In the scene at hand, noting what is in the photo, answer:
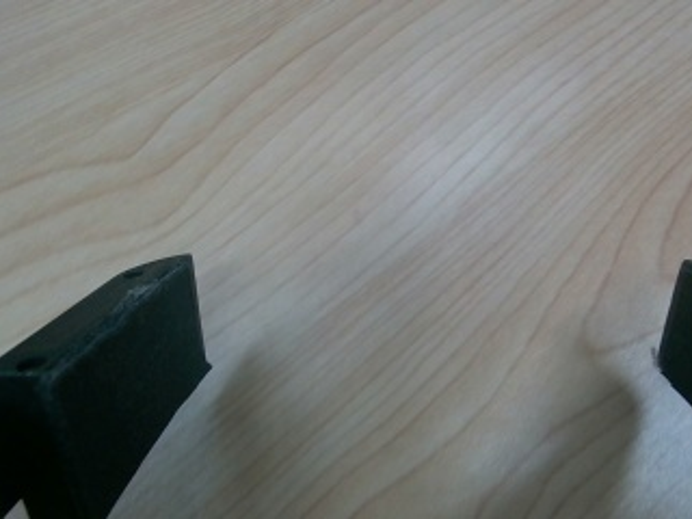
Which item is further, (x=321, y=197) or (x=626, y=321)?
(x=321, y=197)

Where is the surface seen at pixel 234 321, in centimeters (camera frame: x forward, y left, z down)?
(11.6, 2.6, 1.5)

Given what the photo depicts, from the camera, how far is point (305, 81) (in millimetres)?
146

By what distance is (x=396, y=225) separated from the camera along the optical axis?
122 millimetres

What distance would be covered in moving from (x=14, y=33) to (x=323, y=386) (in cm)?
15.8

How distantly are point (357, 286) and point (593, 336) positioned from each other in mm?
57

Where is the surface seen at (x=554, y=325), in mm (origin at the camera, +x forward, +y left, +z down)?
(107, -49, 16)

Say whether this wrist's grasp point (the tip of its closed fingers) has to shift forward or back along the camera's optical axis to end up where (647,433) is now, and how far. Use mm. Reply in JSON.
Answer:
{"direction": "back", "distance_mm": 17}

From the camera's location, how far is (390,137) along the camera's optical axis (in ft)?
0.440

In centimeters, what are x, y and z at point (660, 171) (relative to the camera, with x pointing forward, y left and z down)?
(12.1, -8.6, -2.4)

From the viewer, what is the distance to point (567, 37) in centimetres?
14.5

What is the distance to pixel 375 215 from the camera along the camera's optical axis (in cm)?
12.4

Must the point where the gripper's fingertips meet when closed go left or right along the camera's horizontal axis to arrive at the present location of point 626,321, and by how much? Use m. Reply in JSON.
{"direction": "right", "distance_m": 0.047}

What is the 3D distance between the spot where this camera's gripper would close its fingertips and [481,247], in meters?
0.019

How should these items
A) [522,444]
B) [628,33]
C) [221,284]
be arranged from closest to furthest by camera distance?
1. [522,444]
2. [221,284]
3. [628,33]

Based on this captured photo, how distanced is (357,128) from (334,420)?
8.1 cm

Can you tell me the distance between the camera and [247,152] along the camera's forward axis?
0.136 metres

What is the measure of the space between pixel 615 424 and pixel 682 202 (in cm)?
6.3

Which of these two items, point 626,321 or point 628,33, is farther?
point 628,33

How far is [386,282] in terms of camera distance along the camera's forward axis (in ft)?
0.381

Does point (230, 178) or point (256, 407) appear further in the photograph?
point (230, 178)

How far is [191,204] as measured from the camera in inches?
5.13

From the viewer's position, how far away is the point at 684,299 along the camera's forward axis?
0.076 meters

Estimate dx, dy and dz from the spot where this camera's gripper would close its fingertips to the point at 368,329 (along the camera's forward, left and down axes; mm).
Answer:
(-1, 14, 9)

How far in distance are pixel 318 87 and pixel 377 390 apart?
92 millimetres

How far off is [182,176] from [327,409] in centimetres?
7.6

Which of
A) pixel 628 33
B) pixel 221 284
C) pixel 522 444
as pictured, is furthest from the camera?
pixel 628 33
